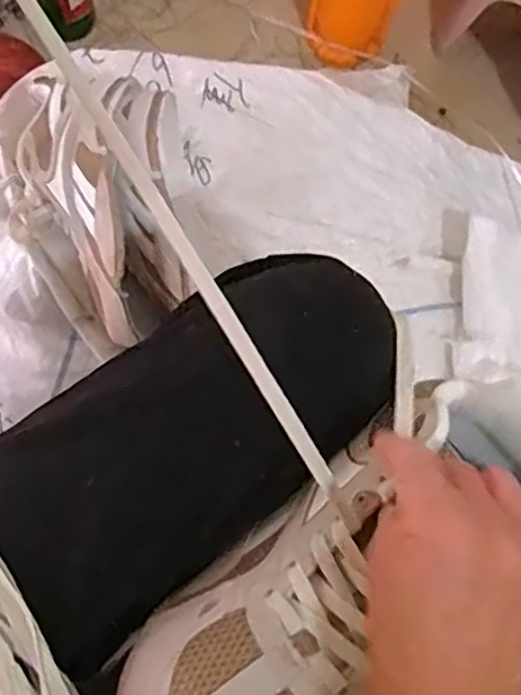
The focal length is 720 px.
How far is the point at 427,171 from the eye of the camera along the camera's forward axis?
2.589ft

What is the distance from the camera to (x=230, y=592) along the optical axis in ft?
1.171

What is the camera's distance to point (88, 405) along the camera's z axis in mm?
362

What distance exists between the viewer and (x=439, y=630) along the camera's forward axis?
0.900 feet

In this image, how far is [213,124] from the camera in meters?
0.752

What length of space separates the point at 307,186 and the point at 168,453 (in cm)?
44.2

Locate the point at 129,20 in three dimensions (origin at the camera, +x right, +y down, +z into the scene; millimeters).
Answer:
(-170, -427, 892)

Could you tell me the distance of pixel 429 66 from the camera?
0.915 metres

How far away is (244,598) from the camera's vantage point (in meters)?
0.351

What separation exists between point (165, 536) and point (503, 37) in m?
0.767

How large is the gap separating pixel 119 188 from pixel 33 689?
38.4cm

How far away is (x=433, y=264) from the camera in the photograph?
77.3cm

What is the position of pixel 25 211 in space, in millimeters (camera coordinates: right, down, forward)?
(-216, -126, 638)

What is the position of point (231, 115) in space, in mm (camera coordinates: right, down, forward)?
(-32, -252, 751)

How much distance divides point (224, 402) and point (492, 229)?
48.3 cm

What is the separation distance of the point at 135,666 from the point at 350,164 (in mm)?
556

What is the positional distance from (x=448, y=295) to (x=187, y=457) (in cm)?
48.0

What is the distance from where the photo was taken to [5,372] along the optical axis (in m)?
0.650
